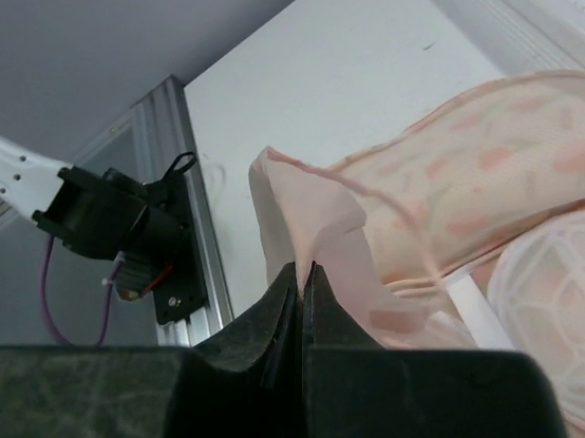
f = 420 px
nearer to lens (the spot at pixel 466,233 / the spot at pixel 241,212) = The spot at pixel 466,233
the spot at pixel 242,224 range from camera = 48.2 cm
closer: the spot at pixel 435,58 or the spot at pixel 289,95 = The spot at pixel 435,58
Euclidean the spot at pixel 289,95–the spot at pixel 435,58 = 18.0 cm
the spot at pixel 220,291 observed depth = 45.8 cm
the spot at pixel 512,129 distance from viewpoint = 29.6 cm
